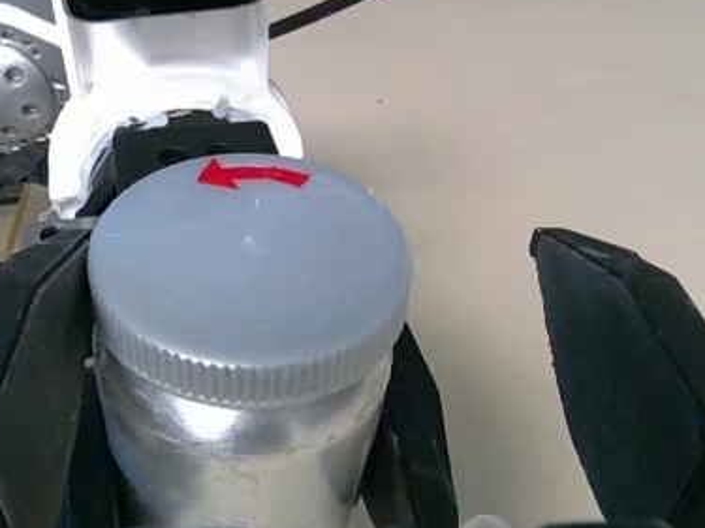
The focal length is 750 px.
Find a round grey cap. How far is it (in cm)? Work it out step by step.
Pixel: (252, 275)
Endpoints: (91, 279), (408, 279)
Size in pixels = 408 - 91 = 317 px
Physical size ~ 4.8 cm
Depth = focal length * physical size / size in pixels = 750 * 4.8 / 317 = 11.4 cm
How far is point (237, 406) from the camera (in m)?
0.103
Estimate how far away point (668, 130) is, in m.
0.458
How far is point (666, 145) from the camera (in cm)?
44.5
